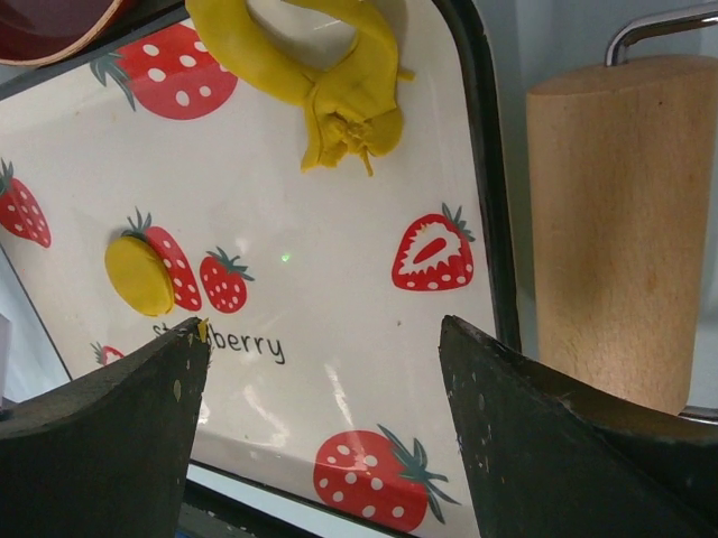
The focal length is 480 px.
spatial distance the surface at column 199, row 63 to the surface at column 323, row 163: 7 centimetres
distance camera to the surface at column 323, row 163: 17 centimetres
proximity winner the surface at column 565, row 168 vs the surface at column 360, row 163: the surface at column 565, row 168
